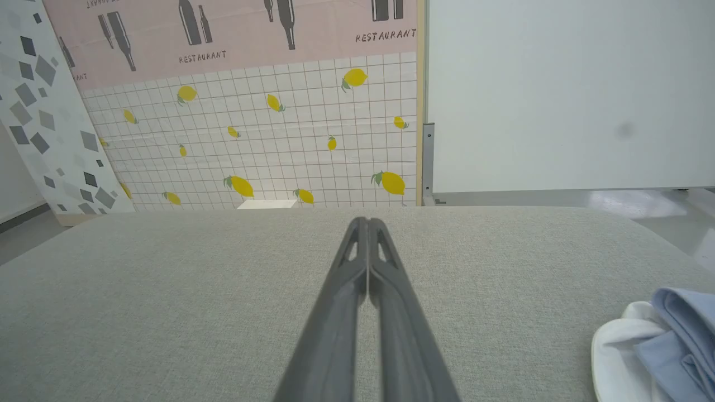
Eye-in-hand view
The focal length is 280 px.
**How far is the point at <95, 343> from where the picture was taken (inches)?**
about 10.7 in

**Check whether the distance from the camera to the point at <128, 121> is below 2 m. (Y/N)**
Y

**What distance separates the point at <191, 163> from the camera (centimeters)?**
about 108.0 cm

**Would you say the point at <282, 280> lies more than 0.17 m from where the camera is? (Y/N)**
Y

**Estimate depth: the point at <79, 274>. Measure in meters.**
about 0.379 m

